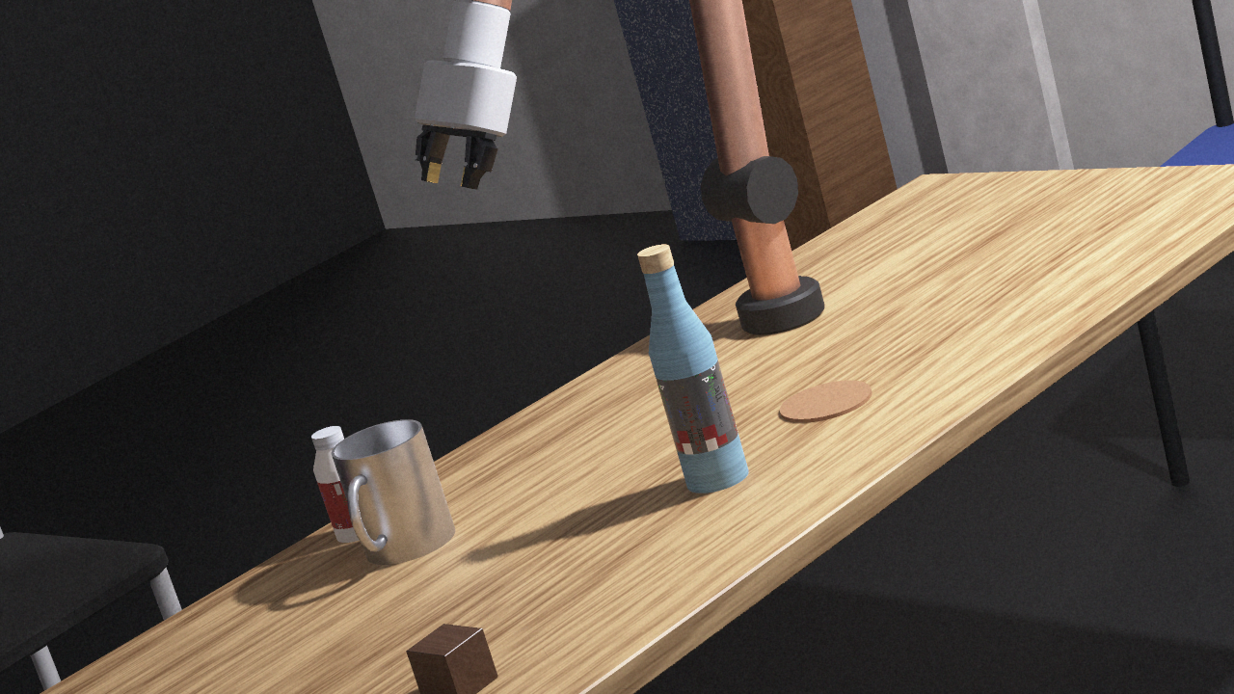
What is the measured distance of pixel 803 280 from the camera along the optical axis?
2420mm

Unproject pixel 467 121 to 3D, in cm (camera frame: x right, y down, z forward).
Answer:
(-14.6, -21.9, 209.7)

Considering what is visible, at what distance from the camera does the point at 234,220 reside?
6.164m

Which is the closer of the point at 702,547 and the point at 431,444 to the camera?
the point at 702,547

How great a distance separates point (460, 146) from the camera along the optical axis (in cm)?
625.6

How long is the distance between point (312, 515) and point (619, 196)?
6.219ft

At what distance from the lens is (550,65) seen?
5907 mm

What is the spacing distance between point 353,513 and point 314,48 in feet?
14.992

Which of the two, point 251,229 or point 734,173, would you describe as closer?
point 734,173

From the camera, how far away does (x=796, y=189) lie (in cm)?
236.6

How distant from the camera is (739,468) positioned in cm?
200.0

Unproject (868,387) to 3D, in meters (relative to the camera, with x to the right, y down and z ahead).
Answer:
(0.249, 0.041, 2.131)

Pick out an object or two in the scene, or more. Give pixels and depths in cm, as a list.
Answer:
- mug (393,492): 202.2 cm
- cube (452,661): 170.9 cm

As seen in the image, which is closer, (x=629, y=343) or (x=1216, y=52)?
(x=1216, y=52)

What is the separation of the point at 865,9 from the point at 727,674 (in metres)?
2.454

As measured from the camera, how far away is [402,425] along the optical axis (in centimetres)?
208.7

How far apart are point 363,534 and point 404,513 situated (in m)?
0.048

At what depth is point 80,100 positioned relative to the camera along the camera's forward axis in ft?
18.944
